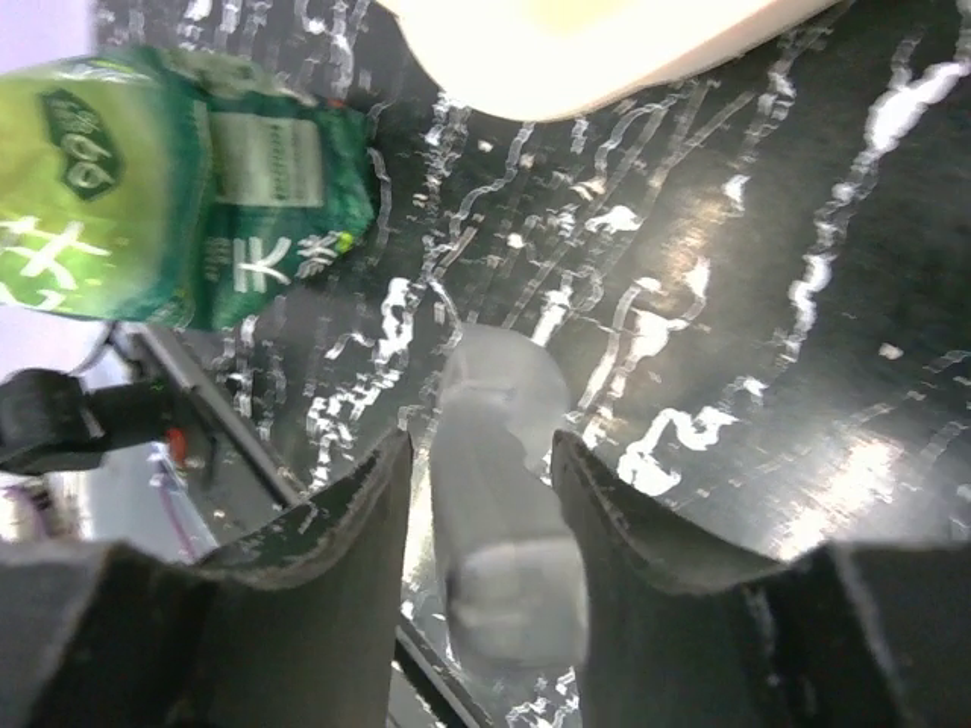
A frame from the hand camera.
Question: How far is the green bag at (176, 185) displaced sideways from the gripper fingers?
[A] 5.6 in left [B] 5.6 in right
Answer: [A] 5.6 in left

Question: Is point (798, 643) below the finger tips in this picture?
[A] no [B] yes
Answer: [B] yes

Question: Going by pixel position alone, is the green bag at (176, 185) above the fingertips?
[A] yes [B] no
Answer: [A] yes

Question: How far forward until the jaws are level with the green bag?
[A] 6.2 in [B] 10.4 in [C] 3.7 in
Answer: [A] 6.2 in

